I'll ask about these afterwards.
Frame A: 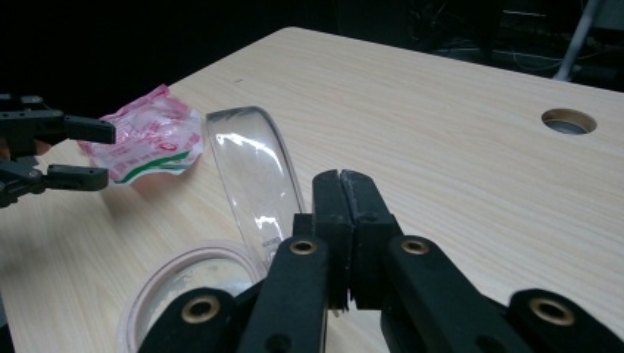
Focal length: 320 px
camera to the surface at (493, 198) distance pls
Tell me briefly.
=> Approximately 0.291 meters.
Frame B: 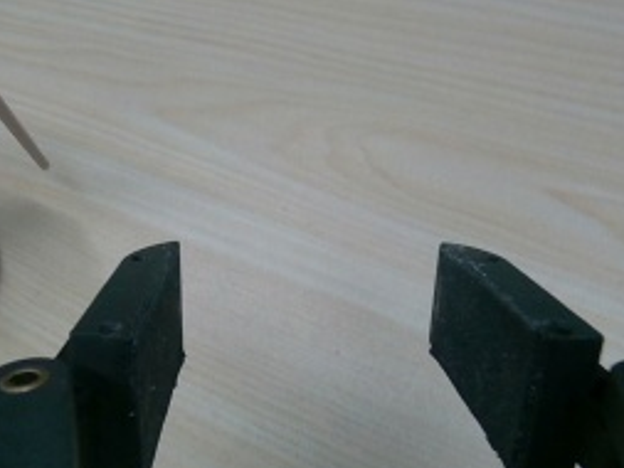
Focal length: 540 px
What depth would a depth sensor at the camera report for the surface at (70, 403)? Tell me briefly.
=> It's 0.059 meters away.
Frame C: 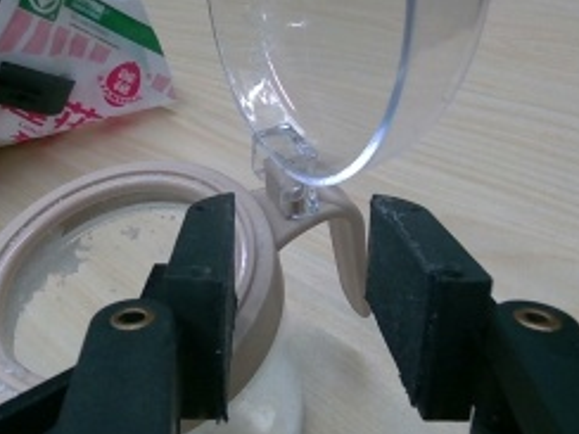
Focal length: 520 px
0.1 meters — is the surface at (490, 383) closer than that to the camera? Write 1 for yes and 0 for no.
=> 1
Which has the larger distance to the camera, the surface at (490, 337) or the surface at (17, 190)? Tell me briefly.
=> The more distant is the surface at (17, 190).
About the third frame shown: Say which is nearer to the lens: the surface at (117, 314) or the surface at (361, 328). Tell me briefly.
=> The surface at (117, 314) is nearer.
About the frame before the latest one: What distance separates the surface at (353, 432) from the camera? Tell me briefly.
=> That's 0.147 meters.
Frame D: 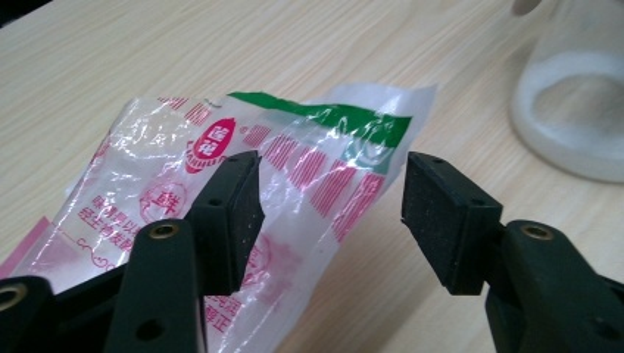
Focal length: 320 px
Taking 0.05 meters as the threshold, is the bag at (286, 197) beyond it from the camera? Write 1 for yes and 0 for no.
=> 1
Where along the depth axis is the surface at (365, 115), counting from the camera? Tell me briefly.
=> Close to 0.119 meters.
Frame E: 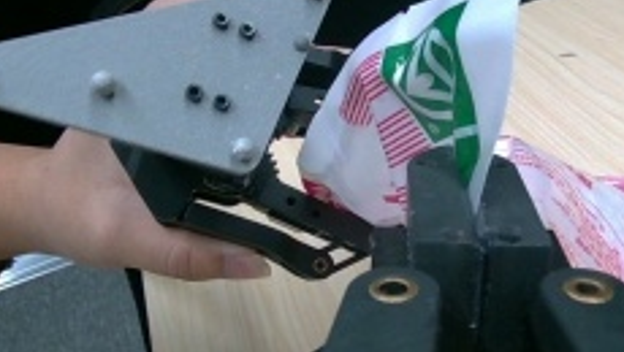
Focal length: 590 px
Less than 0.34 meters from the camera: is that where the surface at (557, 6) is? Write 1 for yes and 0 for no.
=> 0
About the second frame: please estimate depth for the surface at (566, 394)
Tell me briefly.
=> Its depth is about 0.073 meters.
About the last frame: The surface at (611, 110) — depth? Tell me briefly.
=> Its depth is about 0.419 meters.
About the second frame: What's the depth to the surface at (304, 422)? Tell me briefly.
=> Depth: 0.148 meters.
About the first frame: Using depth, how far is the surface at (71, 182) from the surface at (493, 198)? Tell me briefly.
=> Roughly 0.367 meters.
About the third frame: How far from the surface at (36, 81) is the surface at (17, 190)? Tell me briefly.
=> Approximately 0.068 meters.
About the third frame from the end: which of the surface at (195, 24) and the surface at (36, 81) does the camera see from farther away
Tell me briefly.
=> The surface at (195, 24) is the farther one.
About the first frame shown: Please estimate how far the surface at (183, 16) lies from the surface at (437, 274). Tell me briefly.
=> Close to 1.372 meters.
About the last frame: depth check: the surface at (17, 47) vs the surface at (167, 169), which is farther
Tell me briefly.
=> The farther one is the surface at (167, 169).
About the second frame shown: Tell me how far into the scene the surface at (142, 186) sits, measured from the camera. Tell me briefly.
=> It's roughly 0.203 meters from the lens.
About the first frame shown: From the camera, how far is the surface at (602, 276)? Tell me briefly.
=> Estimated at 0.229 meters.
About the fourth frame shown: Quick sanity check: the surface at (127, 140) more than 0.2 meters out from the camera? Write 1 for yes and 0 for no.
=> 0
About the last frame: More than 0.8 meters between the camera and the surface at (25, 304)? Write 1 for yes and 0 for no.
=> 1
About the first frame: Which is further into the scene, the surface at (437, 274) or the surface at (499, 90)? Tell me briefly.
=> The surface at (499, 90).
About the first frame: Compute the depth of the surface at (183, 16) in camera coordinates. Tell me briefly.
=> Its depth is about 1.183 meters.
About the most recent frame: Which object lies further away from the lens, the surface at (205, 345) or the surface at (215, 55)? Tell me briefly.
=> It's the surface at (205, 345).
